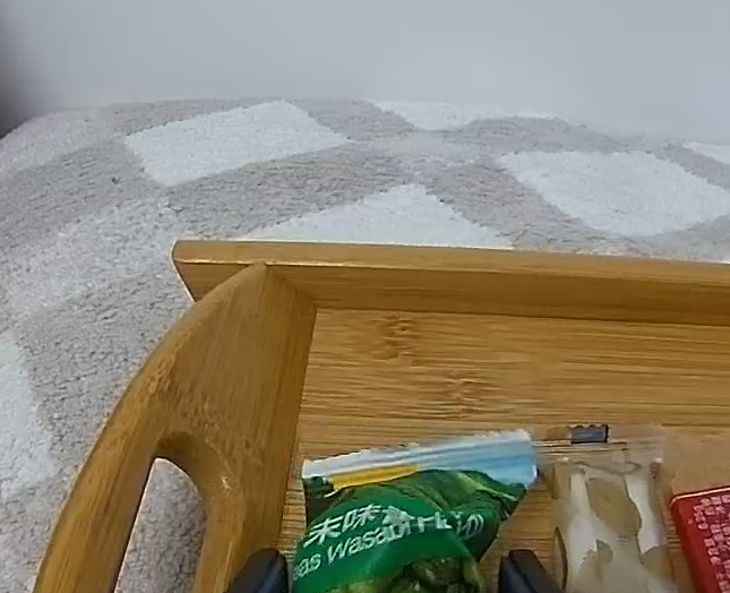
[request] Work out whether the bamboo tray seen at (516,285) or the beige packet seen at (612,529) is the more distant one. Format: JSON
[reply] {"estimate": "bamboo tray"}
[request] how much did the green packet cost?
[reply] can't tell from the photo
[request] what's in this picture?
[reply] a wooden tray holding a few small packets, including a green one, sits on a grey and white checked fabric.
[request] Camera distance of the green wasabi pea packet seen at (392,591)? Report lengths in m. A rough figure will do. Format: JSON
[reply] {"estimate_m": 0.14}
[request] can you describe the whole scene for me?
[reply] a wooden tray with a cut-out handle rests on a soft grey and white checked fabric, with a plain pale wall behind it. inside the tray are a shiny green snack packet, a clear and beige patterned packet, and part of something red at the right edge. the dark tips of the gripper show at the bottom, on either side of the green packet.
[request] If I'm looking through this camera, how far away is the spot at pixel (585,488)? Report lengths in m. A rough figure will do. Format: JSON
[reply] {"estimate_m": 0.17}
